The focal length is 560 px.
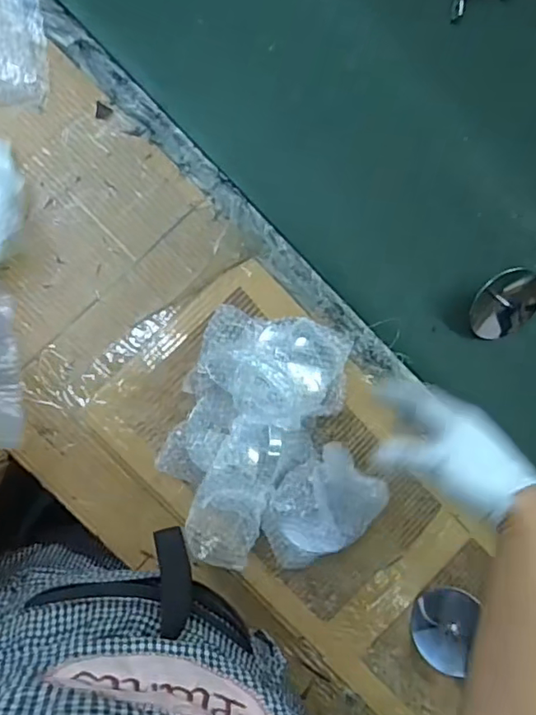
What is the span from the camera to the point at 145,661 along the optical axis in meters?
0.325

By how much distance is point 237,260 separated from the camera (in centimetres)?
58.7

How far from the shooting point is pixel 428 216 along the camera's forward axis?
656 millimetres

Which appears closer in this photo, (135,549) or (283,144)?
(135,549)

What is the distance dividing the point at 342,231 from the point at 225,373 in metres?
0.279

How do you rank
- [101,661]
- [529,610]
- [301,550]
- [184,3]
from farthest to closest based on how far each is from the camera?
[184,3]
[301,550]
[529,610]
[101,661]

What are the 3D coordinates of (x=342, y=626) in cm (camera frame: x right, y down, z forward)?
(7.9, 28.5, 58.8)

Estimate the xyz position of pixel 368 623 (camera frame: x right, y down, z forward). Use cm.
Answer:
(10.7, 28.2, 59.0)

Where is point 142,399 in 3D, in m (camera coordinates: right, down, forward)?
(-0.129, 0.044, 0.578)

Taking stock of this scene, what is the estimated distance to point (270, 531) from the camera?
0.547m

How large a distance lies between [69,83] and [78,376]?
30.0 centimetres

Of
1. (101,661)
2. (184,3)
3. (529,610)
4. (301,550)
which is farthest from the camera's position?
(184,3)

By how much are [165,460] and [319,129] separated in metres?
0.435

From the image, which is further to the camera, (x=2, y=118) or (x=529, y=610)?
(x=2, y=118)

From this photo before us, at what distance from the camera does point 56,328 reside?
1.890 feet

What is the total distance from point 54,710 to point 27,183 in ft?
1.626

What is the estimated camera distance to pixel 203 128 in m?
0.701

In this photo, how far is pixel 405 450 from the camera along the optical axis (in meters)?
0.450

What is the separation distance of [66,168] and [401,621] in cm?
58.9

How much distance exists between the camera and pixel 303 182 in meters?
0.710

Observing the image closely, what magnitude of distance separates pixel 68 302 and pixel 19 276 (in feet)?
0.180

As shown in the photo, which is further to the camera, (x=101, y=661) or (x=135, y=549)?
(x=135, y=549)

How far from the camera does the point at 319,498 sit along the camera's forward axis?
0.540 metres
